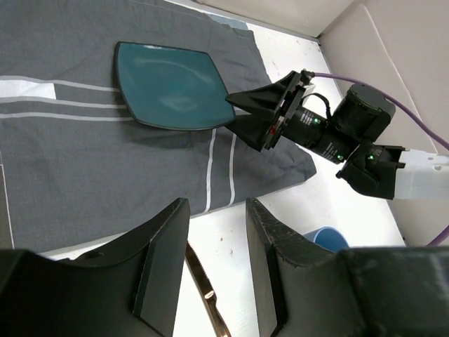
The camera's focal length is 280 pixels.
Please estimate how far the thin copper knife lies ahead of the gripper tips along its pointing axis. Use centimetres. 4.5 cm.
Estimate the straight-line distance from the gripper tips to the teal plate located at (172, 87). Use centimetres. 36.3 cm.
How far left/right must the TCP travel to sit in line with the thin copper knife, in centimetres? 2.9 cm left.
